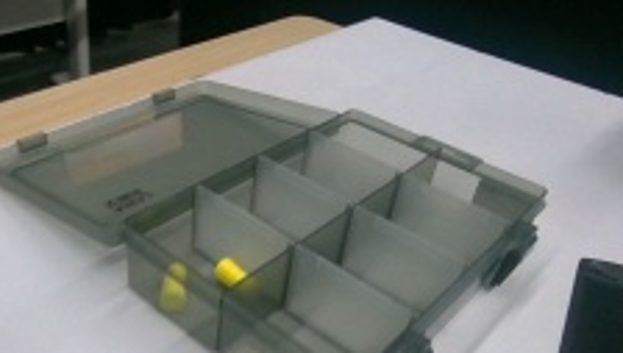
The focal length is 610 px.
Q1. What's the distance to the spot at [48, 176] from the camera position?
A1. 13.8 inches

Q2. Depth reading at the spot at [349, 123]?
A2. 16.2 inches

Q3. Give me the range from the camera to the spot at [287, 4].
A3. 40.8 inches

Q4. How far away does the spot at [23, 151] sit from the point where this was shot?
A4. 14.6 inches

